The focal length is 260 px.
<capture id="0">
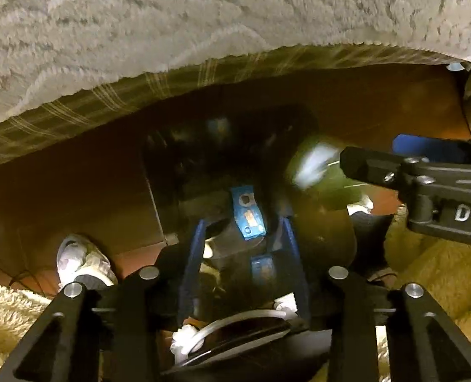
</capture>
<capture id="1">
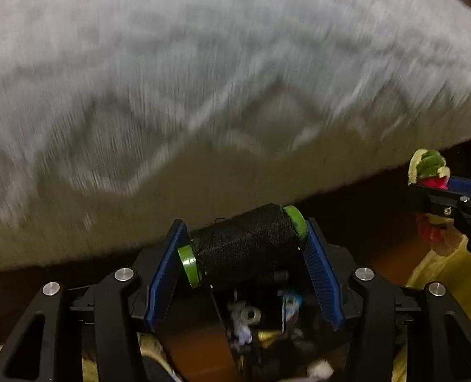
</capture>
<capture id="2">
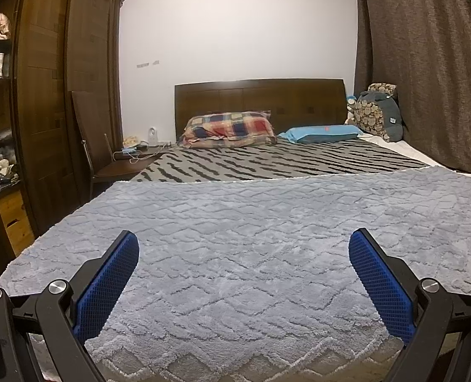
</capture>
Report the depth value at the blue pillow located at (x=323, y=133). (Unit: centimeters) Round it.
170 cm.
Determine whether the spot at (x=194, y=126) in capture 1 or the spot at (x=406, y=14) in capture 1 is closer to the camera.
The spot at (x=194, y=126) in capture 1.
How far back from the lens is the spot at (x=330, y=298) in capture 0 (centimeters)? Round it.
7 cm.
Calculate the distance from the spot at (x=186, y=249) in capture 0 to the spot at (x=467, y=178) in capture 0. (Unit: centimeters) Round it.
11 cm.
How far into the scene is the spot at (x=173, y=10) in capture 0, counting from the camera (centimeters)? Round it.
10 cm.
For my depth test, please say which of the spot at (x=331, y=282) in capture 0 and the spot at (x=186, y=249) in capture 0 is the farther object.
The spot at (x=186, y=249) in capture 0.
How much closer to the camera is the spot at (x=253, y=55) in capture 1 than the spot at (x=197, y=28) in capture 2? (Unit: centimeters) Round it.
178 cm.
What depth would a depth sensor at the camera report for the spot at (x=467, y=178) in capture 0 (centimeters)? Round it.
7 cm.
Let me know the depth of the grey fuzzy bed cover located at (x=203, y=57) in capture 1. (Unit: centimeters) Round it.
12 cm.
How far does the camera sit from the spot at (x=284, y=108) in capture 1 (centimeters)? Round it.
14 cm.
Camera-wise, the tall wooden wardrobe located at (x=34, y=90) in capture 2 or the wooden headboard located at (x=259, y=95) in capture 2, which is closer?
The tall wooden wardrobe.
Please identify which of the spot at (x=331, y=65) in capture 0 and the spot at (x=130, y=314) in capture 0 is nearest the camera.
The spot at (x=130, y=314) in capture 0.
